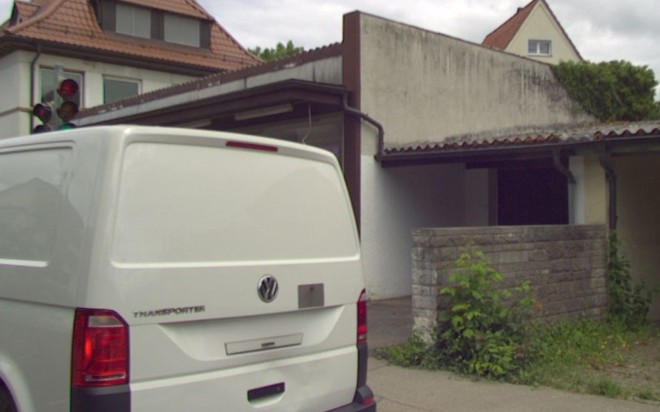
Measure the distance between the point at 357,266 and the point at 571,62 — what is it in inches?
1359

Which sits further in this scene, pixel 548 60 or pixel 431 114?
pixel 548 60

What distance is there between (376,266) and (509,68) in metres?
11.7

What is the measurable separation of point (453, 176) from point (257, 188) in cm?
132

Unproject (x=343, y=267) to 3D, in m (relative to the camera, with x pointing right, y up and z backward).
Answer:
(0.05, -0.23, -2.70)

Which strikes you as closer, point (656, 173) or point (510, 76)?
point (656, 173)

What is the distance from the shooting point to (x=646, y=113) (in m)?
16.5

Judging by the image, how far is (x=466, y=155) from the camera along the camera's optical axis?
37.8 feet

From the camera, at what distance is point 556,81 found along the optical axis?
14631 mm

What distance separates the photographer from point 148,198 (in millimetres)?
2784

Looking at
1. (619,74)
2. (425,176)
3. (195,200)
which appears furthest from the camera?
(619,74)

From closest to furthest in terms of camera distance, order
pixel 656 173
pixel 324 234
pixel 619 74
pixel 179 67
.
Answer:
pixel 324 234 → pixel 656 173 → pixel 619 74 → pixel 179 67

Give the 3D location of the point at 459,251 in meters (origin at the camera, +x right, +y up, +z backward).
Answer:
(0.63, -0.22, -3.37)

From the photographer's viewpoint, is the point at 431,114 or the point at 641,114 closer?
the point at 431,114

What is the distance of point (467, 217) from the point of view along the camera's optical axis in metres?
3.46

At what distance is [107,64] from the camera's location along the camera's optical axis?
23873 mm

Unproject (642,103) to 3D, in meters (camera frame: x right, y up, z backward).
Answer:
(7.68, 2.47, -16.67)

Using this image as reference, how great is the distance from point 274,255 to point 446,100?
10.3m

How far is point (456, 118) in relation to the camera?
12.5m

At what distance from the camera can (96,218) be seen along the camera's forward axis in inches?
115

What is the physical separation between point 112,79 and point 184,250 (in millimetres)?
23508

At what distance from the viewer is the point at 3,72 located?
23.8 metres

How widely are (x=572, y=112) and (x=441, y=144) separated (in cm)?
458
